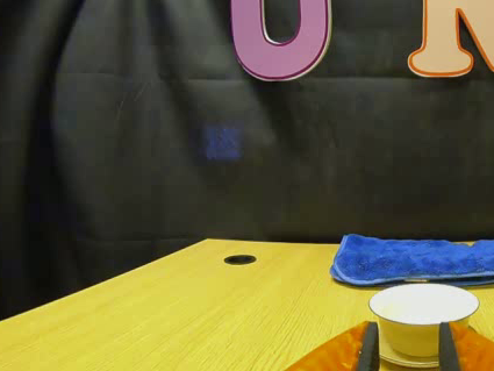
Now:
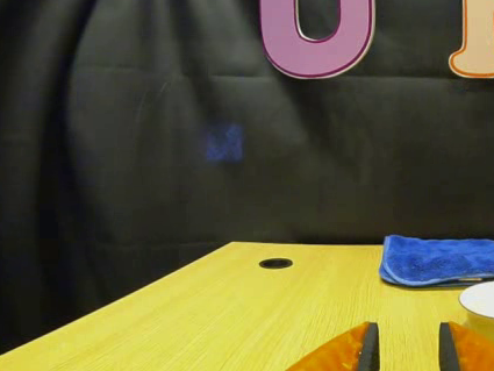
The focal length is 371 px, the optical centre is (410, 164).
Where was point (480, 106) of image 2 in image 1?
[443, 105]
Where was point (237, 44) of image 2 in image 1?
[210, 48]
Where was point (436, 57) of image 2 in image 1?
[397, 57]
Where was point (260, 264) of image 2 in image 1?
[225, 260]
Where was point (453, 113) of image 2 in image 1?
[416, 112]
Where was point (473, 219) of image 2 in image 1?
[438, 219]
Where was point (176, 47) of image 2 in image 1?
[153, 52]
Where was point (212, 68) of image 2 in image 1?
[186, 71]
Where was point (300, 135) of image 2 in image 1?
[267, 136]
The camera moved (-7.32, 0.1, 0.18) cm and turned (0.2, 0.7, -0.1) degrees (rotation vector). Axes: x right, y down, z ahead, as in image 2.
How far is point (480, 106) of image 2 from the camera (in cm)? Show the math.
Match in image 1: (443, 105)
Lens distortion: too large to triangulate
Depth ≈ 63.1 cm
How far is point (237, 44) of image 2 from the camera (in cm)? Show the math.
Match in image 1: (210, 48)
Lens distortion: too large to triangulate
Depth ≈ 61.3 cm
